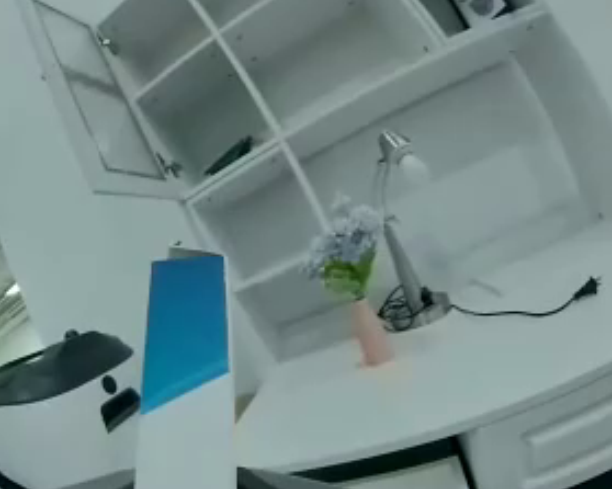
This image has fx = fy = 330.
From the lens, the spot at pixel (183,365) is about 7.9cm away.
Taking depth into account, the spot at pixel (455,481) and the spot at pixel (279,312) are 68.6cm apart.
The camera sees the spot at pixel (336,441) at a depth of 40.6cm.
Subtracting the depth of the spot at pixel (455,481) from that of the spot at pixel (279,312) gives 60.3cm.
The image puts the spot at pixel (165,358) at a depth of 7.9cm.
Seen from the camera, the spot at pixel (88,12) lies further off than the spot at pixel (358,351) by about 32.6cm.
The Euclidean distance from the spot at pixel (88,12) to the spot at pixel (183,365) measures 162.6cm.
